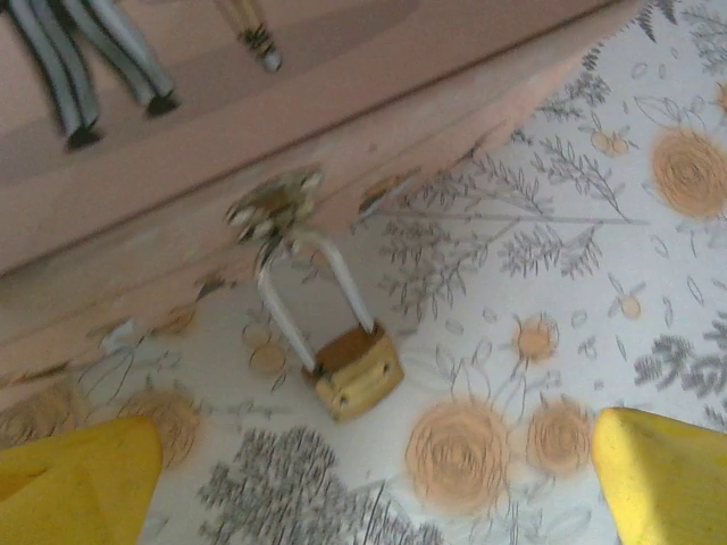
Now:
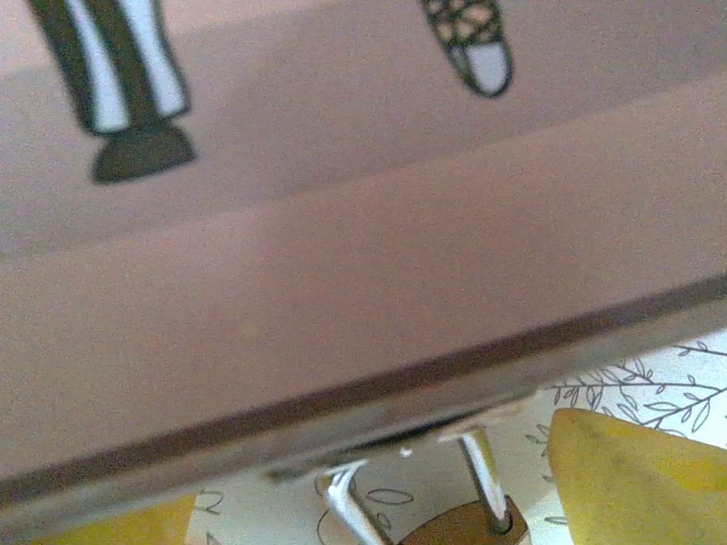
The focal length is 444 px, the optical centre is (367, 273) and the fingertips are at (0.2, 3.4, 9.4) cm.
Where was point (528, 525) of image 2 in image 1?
[388, 336]
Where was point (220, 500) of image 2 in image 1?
[179, 358]
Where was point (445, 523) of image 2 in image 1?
[341, 339]
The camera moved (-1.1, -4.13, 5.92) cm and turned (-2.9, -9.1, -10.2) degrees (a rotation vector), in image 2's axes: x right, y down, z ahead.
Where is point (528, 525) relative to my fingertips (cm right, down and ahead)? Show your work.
In image 1: (388, 336)
Lens distortion: small
Corrected for the turn = (388, 336) rotated by (2.9, 9.1, 10.2) degrees = (449, 323)
Disparity in y = 323 - 525 = -202 px
Pixels from centre = 323 - 273 = 50 px
Depth = (focal length * move down - pixels from centre * move ahead) / disparity = (444 * (-4.13) - 50 * 5.92) / (-202) = (-1833.72 - 296) / (-202) = -2129.72 / (-202) = 10.5 cm
Right of the camera = (x - centre x) * depth / focal length = (528 - 367) * 10.5 / 444 = 3.8 cm
Down from the camera = (y - centre y) * depth / focal length = (525 - 273) * 10.5 / 444 = 6.0 cm
Offset = (right, down, depth) - fingertips = (3.8, 6.0, 10.5) - (0.2, 3.4, 9.4) = (3.6, 2.6, 1.1) cm
Is that point where the fingertips would close? no
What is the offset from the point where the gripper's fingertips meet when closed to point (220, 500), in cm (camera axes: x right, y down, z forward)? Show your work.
In image 1: (179, 358)
Lens distortion: small
Corrected for the turn = (179, 358) rotated by (2.9, 9.1, 10.2) degrees = (249, 305)
Disparity in y = 305 - 500 = -195 px
Pixels from centre = 305 - 273 = 32 px
Depth = (focal length * move down - pixels from centre * move ahead) / disparity = (444 * (-4.13) - 32 * 5.92) / (-195) = (-1833.72 - 189.44) / (-195) = -2023.16 / (-195) = 10.4 cm
Right of the camera = (x - centre x) * depth / focal length = (220 - 367) * 10.4 / 444 = -3.4 cm
Down from the camera = (y - centre y) * depth / focal length = (500 - 273) * 10.4 / 444 = 5.3 cm
Offset = (right, down, depth) - fingertips = (-3.4, 5.3, 10.4) - (0.2, 3.4, 9.4) = (-3.6, 1.9, 1.0) cm
Is that point where the fingertips would close? no
